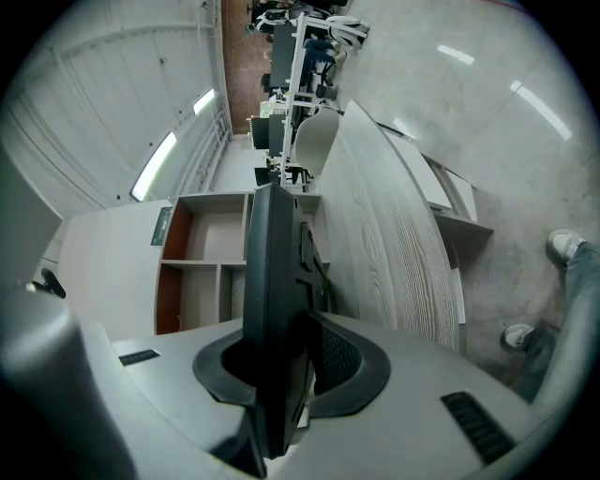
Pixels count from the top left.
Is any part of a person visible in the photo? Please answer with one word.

Yes

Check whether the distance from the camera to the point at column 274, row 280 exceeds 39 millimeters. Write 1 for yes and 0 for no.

1

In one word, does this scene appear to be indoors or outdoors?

Indoors

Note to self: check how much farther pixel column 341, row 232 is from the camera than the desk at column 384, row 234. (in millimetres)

150 millimeters

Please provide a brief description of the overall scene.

The photo is a rotated wide-angle view of a spacious interior with a smooth grey floor, pale ribbed surfaces and bright strip lights. A dark gripper-like device occupies the foreground, in front of a wood-grain surface and open shelving compartments. Workstations with assorted equipment are visible in the background, and a person's legs and shoes appear at the right edge.

